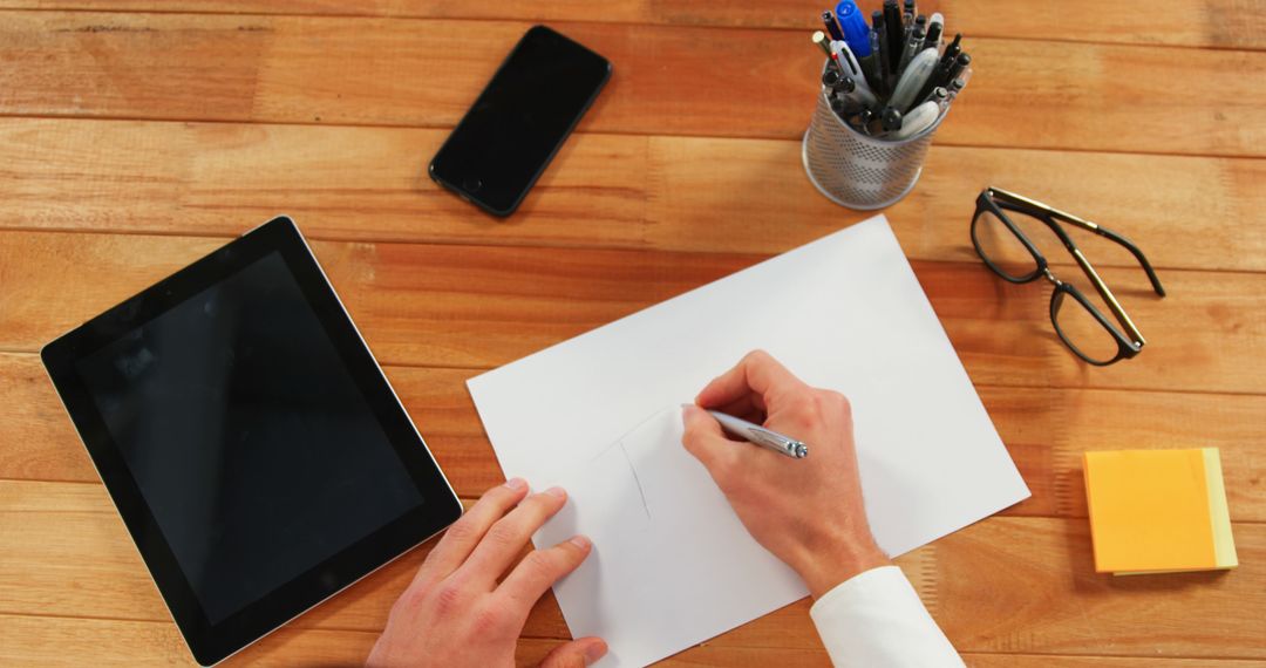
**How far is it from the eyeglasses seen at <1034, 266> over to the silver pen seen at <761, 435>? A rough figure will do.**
9 inches

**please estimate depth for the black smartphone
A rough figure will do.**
30 inches

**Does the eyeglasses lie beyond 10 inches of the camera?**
Yep

